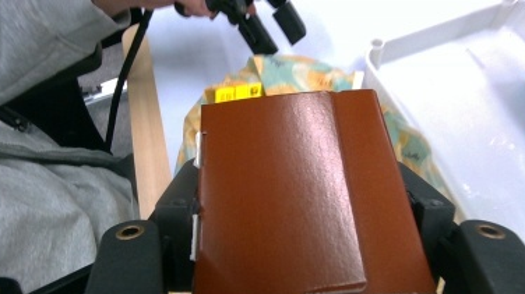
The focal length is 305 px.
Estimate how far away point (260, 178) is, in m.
0.08
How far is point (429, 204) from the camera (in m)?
0.08
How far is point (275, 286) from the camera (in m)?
0.07
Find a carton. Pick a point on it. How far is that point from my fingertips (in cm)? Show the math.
Where the fingertips would meet: at (298, 185), depth ≈ 11.2 cm
Carton: at (294, 202), depth ≈ 8.0 cm
Forward = object depth − fingertip depth = 8.0 − 11.2 = -3.2 cm
Right of the fingertips ≈ -0.4 cm
Down from the fingertips ≈ 0.3 cm
Straight-line distance = √(forward² + right² + down²) = √((-3.2)² + (-0.4)² + 0.3²) = 3.2 cm
